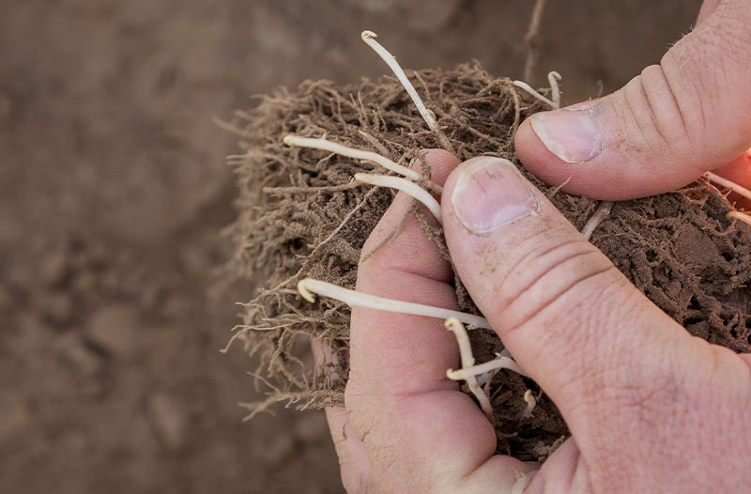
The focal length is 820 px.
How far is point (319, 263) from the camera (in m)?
0.177
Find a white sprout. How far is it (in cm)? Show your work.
Pixel: (382, 302)
Endpoints: (298, 285), (489, 323)
Apparent size = √((489 - 298)² + (323 - 285)²) = 195 px
Real size ≈ 3.6 cm
Distance from the camera = focal length × real size / apparent size = 820 × 3.6 / 195 = 15.1 cm
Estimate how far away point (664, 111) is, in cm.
16.5
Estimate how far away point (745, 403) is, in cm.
13.7
